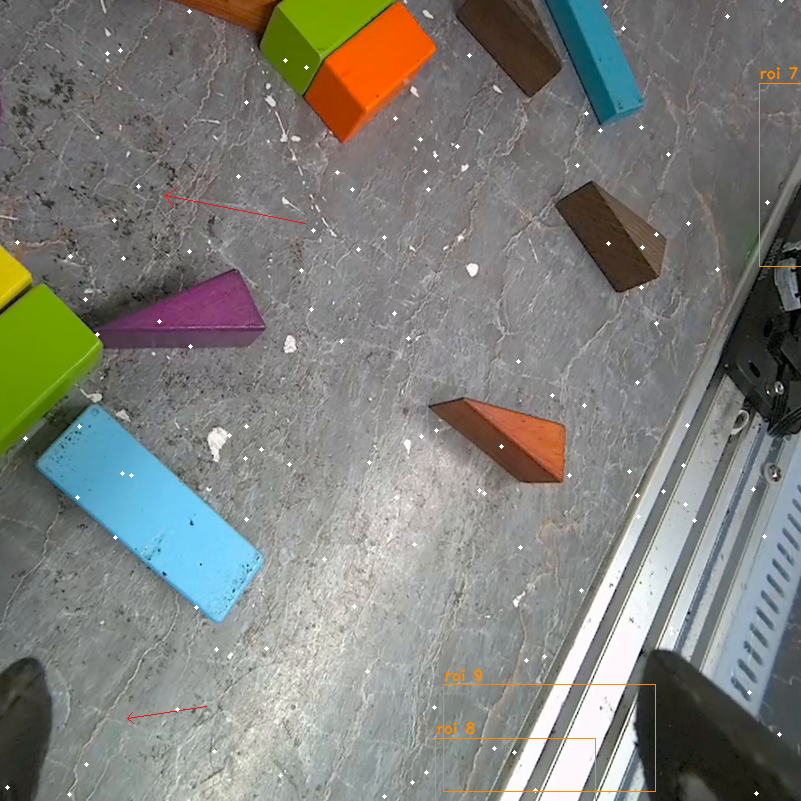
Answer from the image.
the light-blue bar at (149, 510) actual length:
3.4 inches.
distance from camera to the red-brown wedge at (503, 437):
10.8 inches.
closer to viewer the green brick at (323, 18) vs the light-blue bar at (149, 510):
The light-blue bar.
